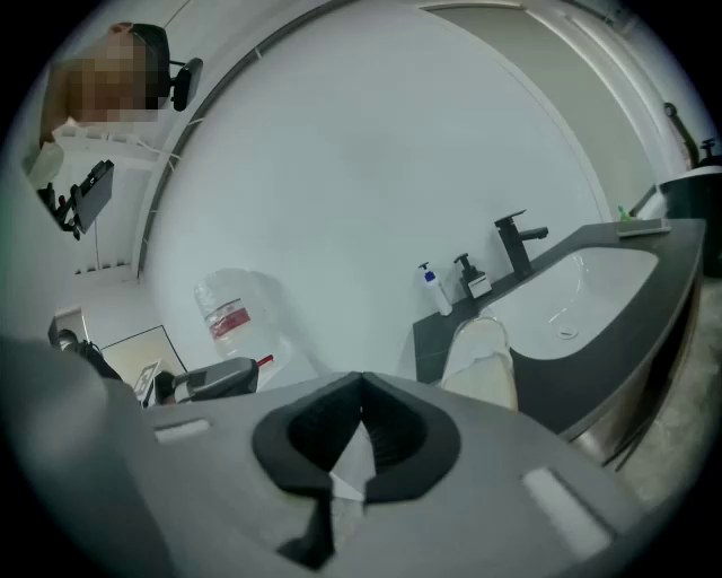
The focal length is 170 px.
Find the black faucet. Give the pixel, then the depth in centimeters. (x=518, y=243), 37.9 centimeters
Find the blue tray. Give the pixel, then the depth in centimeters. I can't see the blue tray here.
